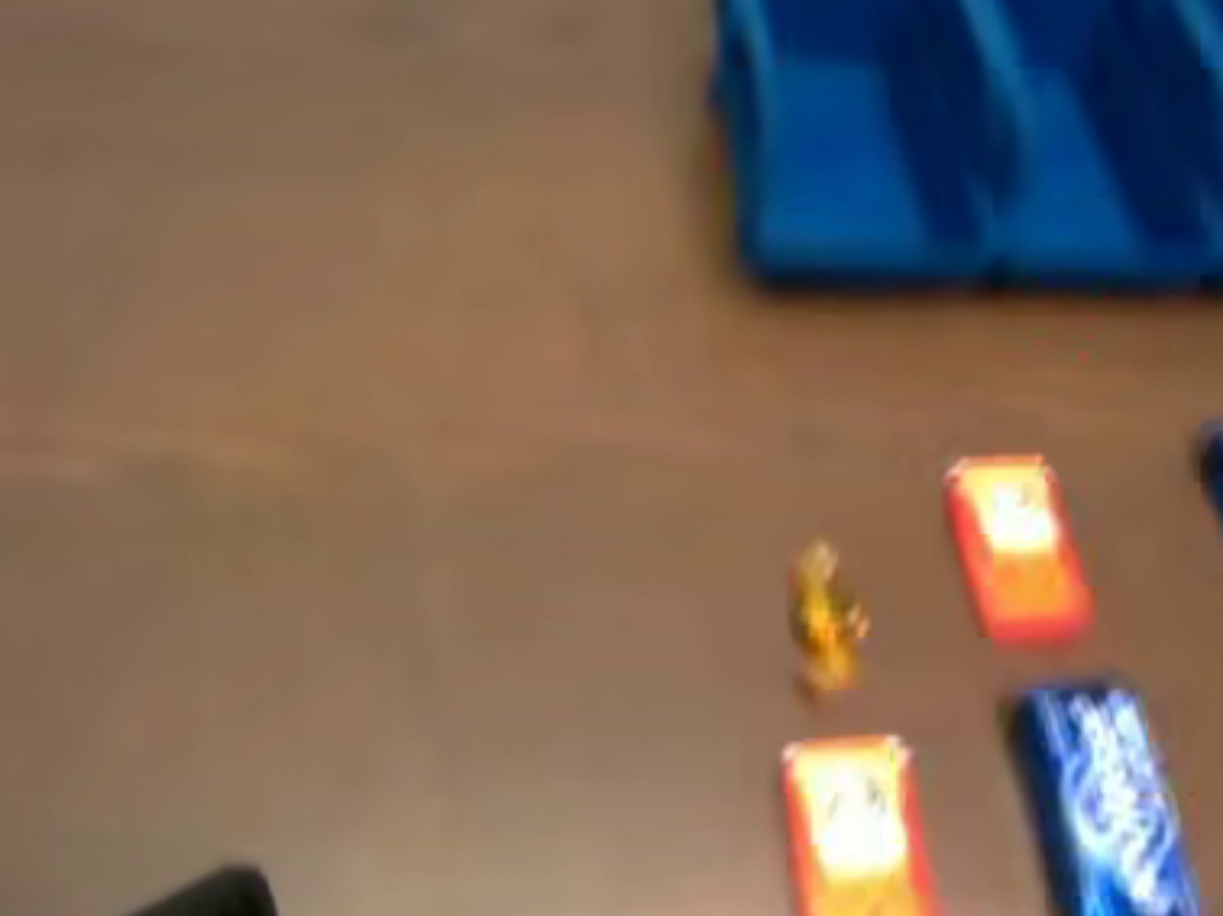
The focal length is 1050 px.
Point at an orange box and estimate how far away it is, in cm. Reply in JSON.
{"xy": [862, 865], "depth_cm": 30.8}
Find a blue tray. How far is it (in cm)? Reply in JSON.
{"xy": [962, 127], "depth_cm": 41.4}
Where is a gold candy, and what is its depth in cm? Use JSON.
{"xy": [833, 623], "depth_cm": 34.9}
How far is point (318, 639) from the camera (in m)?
0.321
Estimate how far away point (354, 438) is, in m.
0.360
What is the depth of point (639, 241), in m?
0.428
